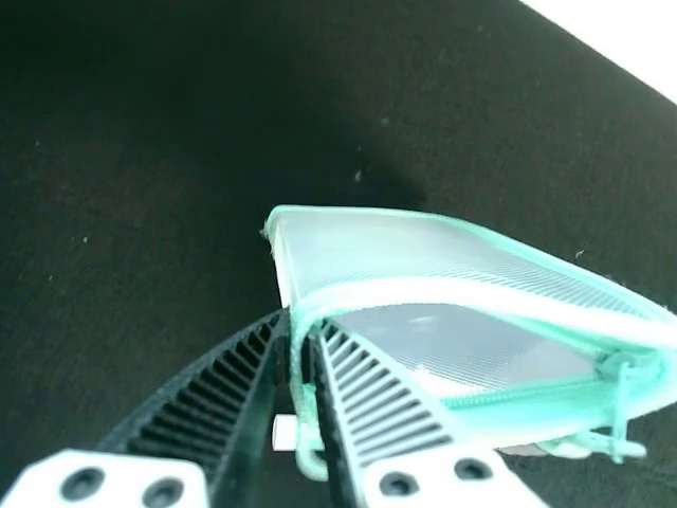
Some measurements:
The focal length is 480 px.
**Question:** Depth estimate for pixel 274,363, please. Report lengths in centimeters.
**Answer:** Close to 12.0 centimeters.

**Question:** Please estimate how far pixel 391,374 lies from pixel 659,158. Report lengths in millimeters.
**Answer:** approx 338 millimeters

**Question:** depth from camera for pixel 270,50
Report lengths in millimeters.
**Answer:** Maybe 286 millimeters.

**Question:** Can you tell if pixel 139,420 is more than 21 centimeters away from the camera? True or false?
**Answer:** False.

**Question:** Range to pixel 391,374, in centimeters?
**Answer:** 10.5 centimeters or so.

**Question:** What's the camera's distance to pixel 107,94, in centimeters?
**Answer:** Approximately 26.9 centimeters.

